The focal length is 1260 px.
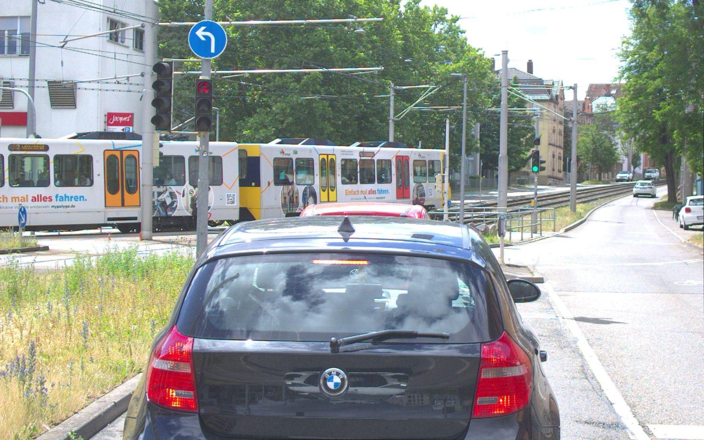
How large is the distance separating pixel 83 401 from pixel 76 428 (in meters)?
0.64

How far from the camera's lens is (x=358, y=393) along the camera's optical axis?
438 cm

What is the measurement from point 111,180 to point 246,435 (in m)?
41.5

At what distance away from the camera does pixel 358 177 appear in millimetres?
55818

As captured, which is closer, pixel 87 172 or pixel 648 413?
pixel 648 413

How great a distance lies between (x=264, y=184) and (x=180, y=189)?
4495mm

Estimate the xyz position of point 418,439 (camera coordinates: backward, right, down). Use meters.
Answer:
(-4.43, 0.24, 0.78)

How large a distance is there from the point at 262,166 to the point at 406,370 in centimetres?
4624

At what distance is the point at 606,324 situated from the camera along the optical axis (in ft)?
50.6

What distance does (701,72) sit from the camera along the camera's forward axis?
3747 centimetres

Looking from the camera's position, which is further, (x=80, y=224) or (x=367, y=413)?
(x=80, y=224)

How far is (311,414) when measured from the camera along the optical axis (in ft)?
14.1

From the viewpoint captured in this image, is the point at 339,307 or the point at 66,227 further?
the point at 66,227

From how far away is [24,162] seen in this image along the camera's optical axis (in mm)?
42899

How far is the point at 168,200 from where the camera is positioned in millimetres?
46613

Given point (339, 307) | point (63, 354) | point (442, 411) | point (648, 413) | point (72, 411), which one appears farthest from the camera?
point (63, 354)

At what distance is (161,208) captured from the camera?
4025 cm

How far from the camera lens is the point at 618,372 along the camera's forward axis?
11.3 meters

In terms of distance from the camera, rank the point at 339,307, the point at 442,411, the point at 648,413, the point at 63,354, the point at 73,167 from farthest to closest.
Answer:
the point at 73,167, the point at 63,354, the point at 648,413, the point at 339,307, the point at 442,411

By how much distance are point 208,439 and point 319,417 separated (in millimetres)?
418

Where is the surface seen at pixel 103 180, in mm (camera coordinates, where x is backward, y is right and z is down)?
(-45125, -8843, -1257)

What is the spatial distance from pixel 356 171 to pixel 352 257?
50893 mm

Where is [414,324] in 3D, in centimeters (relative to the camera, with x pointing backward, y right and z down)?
(-502, 26, 43)
